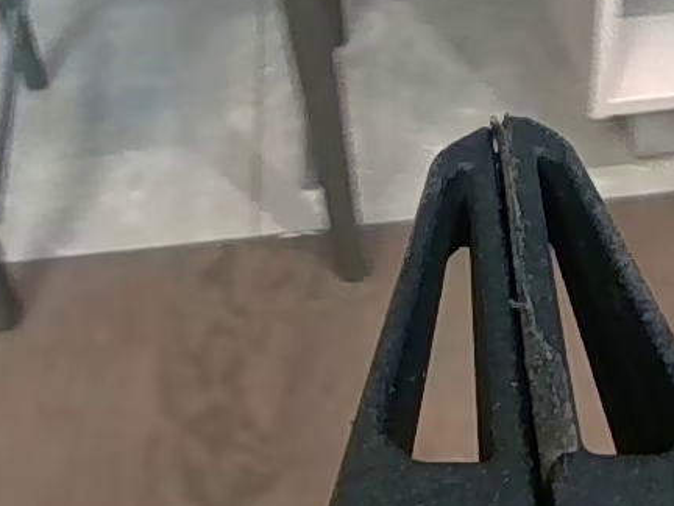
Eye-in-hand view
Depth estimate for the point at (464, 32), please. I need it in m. ~1.38 m
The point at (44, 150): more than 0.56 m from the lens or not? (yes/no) Yes
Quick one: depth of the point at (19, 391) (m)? ~1.03 m
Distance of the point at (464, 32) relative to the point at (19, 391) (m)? ~0.75 m
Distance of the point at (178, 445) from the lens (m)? ~0.96 m
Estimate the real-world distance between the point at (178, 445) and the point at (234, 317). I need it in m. ~0.16 m
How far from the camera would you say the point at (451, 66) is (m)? ~1.33 m
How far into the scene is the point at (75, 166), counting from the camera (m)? ~1.27 m
